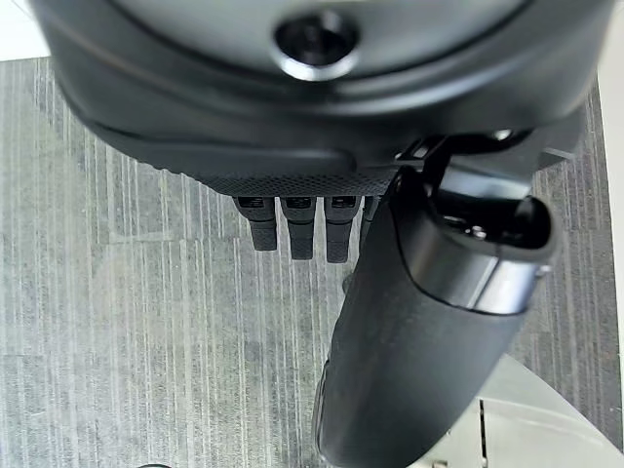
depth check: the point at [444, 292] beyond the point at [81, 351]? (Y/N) N
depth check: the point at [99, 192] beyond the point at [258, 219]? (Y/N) Y
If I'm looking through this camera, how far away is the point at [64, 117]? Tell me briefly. From where the picture was taken, the point at [64, 117] is about 604 millimeters away.
